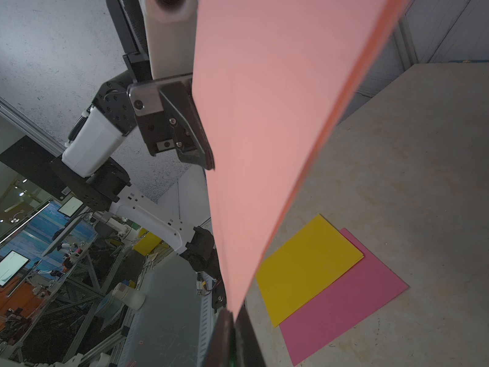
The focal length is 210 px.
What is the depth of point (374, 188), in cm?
42.7
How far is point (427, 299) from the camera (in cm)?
27.1
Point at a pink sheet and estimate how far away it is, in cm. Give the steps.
Pixel: (369, 286)
Endpoints: (288, 352), (375, 257)
Size in pixels = √((375 − 288)² + (352 − 257)²) = 129 px
True size ≈ 20.8 cm
Depth = focal length × true size / size in pixels = 210 × 20.8 / 129 = 33.9 cm
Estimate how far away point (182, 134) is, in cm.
18.7
